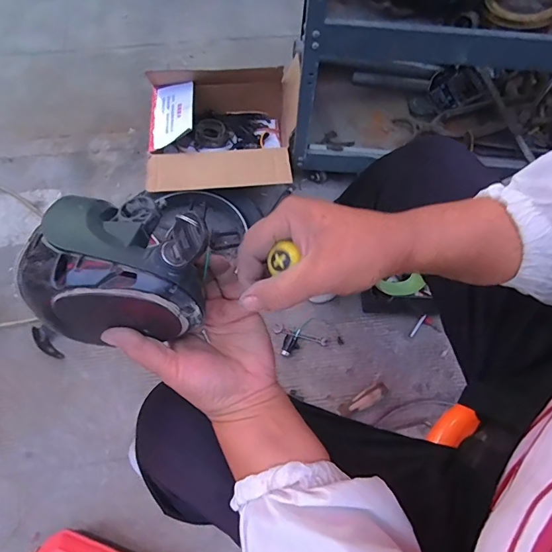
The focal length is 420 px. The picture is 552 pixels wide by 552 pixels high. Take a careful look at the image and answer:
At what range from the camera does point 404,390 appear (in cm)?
89.2

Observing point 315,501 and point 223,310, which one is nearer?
point 315,501

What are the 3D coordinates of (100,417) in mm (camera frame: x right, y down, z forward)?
(-360, 291, 859)

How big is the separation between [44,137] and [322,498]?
3.991 feet

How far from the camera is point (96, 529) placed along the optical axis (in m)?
0.78

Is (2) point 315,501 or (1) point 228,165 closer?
(2) point 315,501

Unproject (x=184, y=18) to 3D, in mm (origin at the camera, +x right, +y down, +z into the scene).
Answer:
(-296, -830, 1349)

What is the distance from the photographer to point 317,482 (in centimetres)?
30.2

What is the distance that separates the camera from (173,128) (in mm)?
968

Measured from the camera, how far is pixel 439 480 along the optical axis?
40.1cm

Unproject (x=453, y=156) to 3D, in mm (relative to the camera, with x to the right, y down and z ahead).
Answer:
(248, -167, 583)

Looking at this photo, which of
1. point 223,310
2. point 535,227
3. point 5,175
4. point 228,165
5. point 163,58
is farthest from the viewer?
point 163,58

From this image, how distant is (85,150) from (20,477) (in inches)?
31.23

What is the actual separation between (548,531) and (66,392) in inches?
34.86

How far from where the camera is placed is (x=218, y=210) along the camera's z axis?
3.377 ft

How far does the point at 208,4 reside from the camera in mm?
1363

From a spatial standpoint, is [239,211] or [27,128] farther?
[27,128]

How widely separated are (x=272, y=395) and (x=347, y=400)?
58.2 cm

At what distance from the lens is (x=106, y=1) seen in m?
1.40

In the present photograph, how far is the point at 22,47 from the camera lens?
1327 mm

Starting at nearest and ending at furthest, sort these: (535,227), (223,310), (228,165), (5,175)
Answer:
1. (535,227)
2. (223,310)
3. (228,165)
4. (5,175)

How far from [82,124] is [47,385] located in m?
0.72

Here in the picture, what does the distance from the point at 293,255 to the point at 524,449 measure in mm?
231
